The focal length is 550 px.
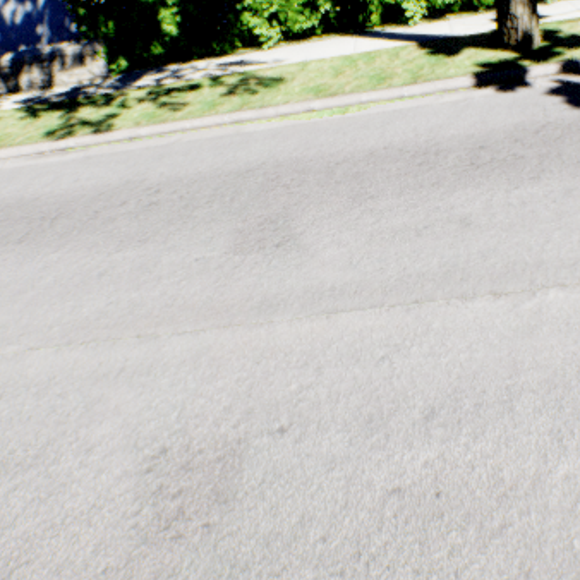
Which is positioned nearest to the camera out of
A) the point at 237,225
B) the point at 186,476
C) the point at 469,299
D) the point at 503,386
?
the point at 503,386

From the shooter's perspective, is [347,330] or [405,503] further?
[347,330]

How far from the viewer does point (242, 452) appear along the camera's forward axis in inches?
150

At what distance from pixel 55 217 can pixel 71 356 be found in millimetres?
2773

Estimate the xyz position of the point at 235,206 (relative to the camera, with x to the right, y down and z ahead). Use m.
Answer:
(-0.57, -0.96, 6.32)

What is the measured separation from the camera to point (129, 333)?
508 centimetres

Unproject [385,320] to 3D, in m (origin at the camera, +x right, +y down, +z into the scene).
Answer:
(0.78, 0.23, 4.34)

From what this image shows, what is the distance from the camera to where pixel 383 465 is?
11.3ft

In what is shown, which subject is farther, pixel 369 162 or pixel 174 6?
pixel 174 6

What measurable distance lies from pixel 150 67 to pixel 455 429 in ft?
33.6

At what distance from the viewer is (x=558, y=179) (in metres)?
5.14

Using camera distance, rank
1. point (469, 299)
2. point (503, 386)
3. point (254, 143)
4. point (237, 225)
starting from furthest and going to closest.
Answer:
point (254, 143), point (237, 225), point (469, 299), point (503, 386)

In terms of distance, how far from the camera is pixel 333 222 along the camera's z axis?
558cm

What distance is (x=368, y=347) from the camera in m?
4.18

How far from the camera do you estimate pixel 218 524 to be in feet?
11.5

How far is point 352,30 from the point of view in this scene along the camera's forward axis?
35.3 ft

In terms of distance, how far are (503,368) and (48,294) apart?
14.5 ft

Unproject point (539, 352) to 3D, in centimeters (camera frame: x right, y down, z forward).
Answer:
(176, 44, 369)

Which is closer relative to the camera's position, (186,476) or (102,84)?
(186,476)

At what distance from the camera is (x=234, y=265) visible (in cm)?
545

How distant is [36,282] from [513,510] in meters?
5.06

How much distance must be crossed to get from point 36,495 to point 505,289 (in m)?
3.58

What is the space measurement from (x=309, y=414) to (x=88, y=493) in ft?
4.84
